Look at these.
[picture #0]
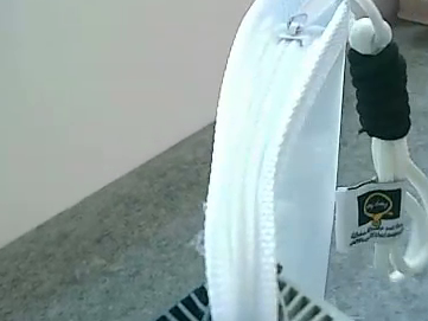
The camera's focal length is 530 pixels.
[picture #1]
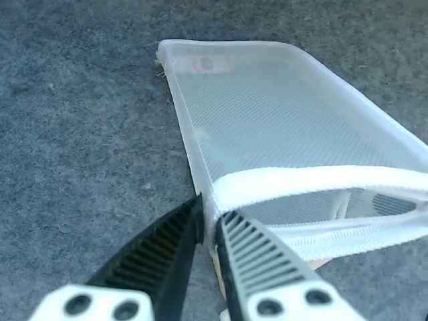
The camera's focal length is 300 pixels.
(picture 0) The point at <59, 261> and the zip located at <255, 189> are 37.4 cm apart.
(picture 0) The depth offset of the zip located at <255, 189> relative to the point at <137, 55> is -38.5 cm.
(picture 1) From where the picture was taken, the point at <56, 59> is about 29.0 cm away.
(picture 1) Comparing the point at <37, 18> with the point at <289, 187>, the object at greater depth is the point at <37, 18>.
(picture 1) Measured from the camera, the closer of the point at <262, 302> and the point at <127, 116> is the point at <262, 302>.
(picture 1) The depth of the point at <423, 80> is 30.5 cm.
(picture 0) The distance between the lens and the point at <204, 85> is 55.1 cm.
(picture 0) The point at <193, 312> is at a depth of 11.5 cm.
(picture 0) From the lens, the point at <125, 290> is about 40.2 cm away.
